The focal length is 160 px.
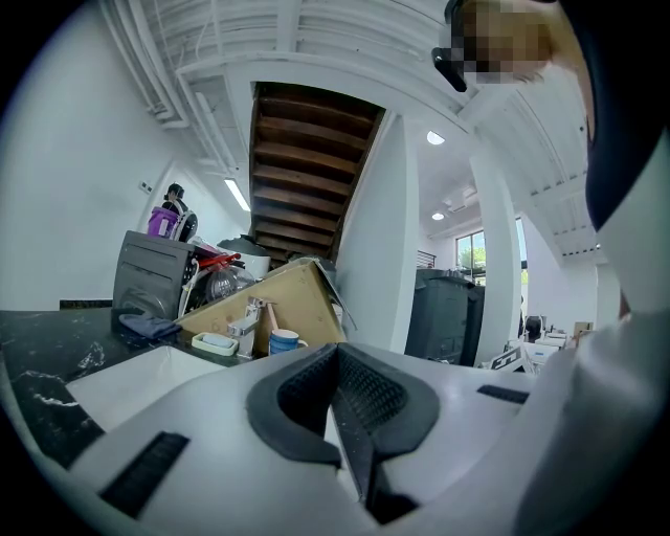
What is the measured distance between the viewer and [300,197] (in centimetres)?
187.3

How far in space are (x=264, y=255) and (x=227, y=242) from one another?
35.5cm

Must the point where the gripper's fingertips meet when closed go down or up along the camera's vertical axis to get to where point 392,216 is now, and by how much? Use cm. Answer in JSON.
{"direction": "up", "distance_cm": 40.7}

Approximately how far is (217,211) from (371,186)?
303.8cm

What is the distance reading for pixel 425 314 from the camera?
905mm

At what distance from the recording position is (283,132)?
128.3 centimetres

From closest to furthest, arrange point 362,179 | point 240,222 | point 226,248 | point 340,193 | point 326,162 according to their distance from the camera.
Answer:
1. point 226,248
2. point 326,162
3. point 340,193
4. point 362,179
5. point 240,222

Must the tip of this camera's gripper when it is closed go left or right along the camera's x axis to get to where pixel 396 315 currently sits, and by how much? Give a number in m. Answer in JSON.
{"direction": "right", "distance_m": 0.300}

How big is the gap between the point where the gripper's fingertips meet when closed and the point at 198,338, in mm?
477

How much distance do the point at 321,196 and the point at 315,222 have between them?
372 millimetres

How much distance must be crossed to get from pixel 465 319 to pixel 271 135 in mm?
2455

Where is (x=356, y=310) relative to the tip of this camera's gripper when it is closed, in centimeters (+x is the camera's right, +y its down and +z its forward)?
(16.7, 31.0, 120.5)

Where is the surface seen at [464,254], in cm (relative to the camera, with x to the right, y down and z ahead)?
(382.9, -38.8, 396.2)

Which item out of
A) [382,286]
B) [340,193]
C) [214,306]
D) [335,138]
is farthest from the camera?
[340,193]

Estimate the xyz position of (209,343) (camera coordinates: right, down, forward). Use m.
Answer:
(-0.344, 0.208, 0.340)

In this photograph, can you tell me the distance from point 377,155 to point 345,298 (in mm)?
1662

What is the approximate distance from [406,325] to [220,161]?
9.790 ft

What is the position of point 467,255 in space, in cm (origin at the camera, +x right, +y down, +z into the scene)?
(386.1, -35.1, 386.3)

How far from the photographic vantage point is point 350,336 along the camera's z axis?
1307mm

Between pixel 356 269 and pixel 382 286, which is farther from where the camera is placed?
pixel 356 269

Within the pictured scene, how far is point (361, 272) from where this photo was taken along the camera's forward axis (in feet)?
4.59

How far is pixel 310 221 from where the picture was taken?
210.7cm

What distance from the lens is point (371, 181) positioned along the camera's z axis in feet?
5.28

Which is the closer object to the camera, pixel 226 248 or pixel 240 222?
pixel 226 248

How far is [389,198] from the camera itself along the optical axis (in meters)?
1.09

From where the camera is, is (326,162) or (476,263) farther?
(476,263)

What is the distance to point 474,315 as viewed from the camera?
1100 millimetres
